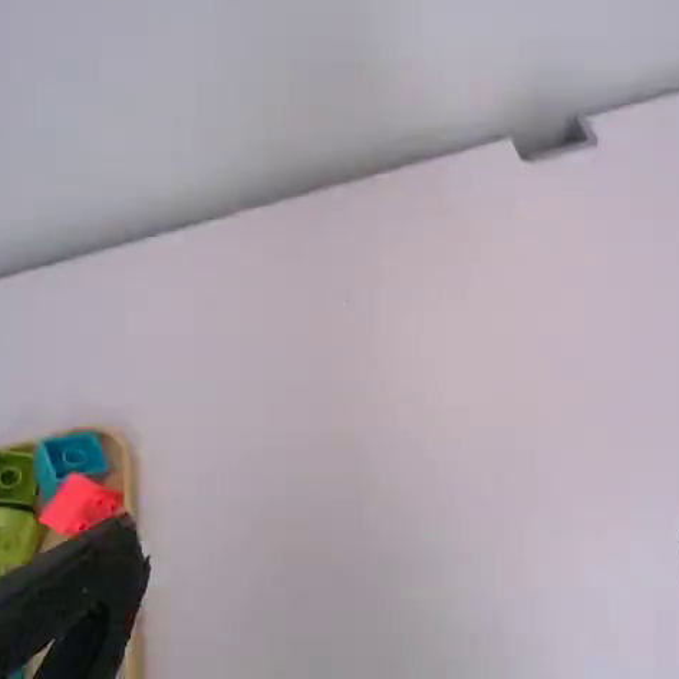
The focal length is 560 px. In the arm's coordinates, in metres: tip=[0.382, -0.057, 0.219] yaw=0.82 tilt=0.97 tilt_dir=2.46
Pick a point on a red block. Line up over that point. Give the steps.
Red block: at (82, 503)
Where the gripper would land: (464, 619)
Offset right in the image ≈ -0.222 m
Offset up in the image ≈ 0.062 m
Image right, in the arm's axes = (cos(yaw), sin(yaw)) = (cos(0.82), sin(0.82)) = (0.682, 0.731)
Image up, in the arm's axes = (-sin(yaw), cos(yaw)) = (-0.731, 0.682)
Move = offset right × image right + offset up × image up = -0.222 × (0.682, 0.731) + 0.062 × (-0.731, 0.682) = (-0.197, -0.120) m
Target = tip + move = (0.382, -0.057) + (-0.197, -0.120) = (0.185, -0.177) m
Length of the move = √((-0.197)² + (-0.120)²) = 0.231 m
Lined up to begin with (within 0.02 m)? 0.231 ≥ 0.02, so no
